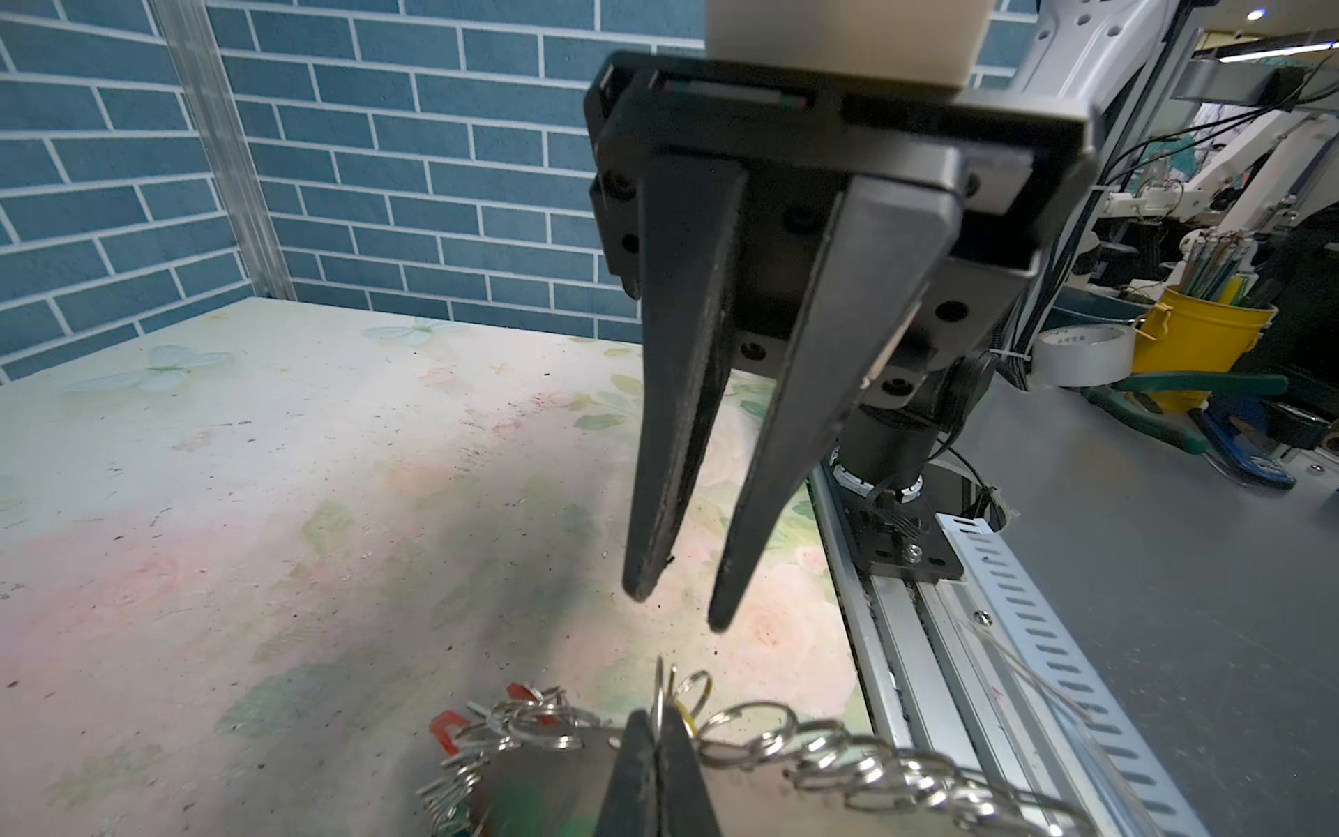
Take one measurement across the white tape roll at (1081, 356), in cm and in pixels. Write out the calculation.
Real size ≈ 7.2 cm
Edge pixels: (1084, 325), (1084, 386)
Size in the image = 386 - 325 = 61 px
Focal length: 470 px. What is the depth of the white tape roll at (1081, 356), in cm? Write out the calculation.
Depth = focal length * real size / size in the image = 470 * 7.2 / 61 = 55.5 cm
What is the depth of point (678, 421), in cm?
8.2
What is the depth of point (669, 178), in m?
0.082
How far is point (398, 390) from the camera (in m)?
0.461
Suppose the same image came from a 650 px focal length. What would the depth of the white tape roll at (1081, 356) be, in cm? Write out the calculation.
Depth = focal length * real size / size in the image = 650 * 7.2 / 61 = 76.7 cm
